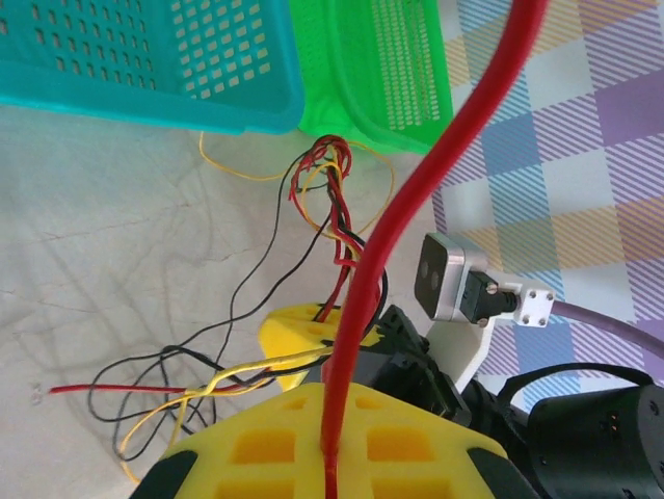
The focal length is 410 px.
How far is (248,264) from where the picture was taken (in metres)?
0.360

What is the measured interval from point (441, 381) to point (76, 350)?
8.42 inches

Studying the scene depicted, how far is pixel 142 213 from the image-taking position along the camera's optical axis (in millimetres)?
289

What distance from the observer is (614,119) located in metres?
0.607

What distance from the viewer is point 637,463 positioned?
0.173 meters

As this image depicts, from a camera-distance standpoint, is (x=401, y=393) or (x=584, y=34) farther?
(x=584, y=34)

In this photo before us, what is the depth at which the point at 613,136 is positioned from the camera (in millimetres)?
609

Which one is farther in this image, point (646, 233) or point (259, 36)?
point (646, 233)

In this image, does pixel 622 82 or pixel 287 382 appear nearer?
pixel 287 382

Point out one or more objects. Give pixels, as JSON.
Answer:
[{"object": "knot", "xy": [327, 182]}]

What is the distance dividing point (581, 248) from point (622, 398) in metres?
0.523

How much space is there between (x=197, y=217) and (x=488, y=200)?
555mm

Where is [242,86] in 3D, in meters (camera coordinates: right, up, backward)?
(-0.064, 0.116, -0.291)

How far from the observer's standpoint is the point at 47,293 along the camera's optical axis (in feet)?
0.771

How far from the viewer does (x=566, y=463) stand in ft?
0.642

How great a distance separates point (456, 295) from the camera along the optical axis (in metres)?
0.212

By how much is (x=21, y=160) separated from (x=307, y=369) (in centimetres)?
20.6

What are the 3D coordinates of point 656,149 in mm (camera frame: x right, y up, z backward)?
(461, 143, -581)
